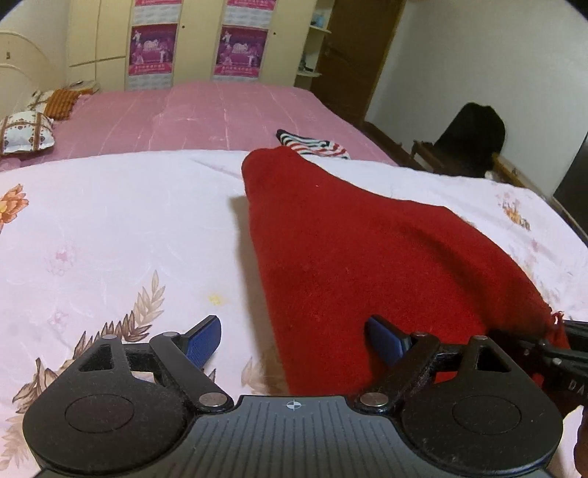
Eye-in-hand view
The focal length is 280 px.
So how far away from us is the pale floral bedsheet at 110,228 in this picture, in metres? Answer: 0.22 meters
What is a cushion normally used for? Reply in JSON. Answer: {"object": "cushion", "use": "supporting the body or head comfortably when sitting or lying down"}
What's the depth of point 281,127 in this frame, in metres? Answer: 1.03 meters
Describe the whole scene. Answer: A black gripper with blue-padded fingertips is at a piece of red fabric on a pale, floral-patterned bed. Behind it is another surface with a pink cover, with patterned cushions to the left. Cream cupboard doors, a brown door and a dark chair are in the background.
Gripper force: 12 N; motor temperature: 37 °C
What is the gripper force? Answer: 12 N
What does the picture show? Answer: A robotic gripper is handling red cloth on a white floral bedsheet in a bedroom.
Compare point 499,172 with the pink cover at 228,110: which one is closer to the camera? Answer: The pink cover at 228,110
